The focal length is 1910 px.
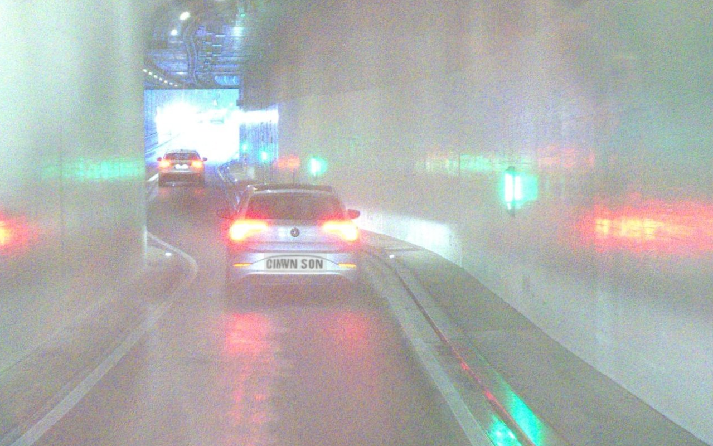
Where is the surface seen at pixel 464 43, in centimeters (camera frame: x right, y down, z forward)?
(174, -286, 3071)

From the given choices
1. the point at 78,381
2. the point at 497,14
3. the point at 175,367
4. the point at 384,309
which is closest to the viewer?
the point at 78,381

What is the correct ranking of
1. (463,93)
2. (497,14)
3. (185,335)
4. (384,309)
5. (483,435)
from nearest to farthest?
(483,435) < (185,335) < (384,309) < (497,14) < (463,93)

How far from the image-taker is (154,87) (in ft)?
92.6

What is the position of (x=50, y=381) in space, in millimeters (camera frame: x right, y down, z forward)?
(-2421, 1245, 15052)

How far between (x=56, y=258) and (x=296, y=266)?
576cm

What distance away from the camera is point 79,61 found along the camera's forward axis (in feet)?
64.7

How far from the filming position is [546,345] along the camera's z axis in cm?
1811

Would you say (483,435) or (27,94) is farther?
(27,94)

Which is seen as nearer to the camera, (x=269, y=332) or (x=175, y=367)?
(x=175, y=367)

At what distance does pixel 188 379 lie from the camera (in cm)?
1583

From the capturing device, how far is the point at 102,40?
858 inches

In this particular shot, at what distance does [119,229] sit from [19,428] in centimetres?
1074

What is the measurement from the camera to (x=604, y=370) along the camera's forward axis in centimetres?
1574

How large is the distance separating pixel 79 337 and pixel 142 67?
821 cm

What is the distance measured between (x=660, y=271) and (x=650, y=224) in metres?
0.64

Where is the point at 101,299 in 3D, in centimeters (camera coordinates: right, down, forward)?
(-285, 85, 2123)

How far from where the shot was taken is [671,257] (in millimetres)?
12856

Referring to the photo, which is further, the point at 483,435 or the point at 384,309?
the point at 384,309

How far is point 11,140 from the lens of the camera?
15.3 m

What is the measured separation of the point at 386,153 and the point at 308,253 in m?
17.9

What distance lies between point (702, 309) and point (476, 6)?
1778 centimetres

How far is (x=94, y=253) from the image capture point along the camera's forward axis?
20.5 metres
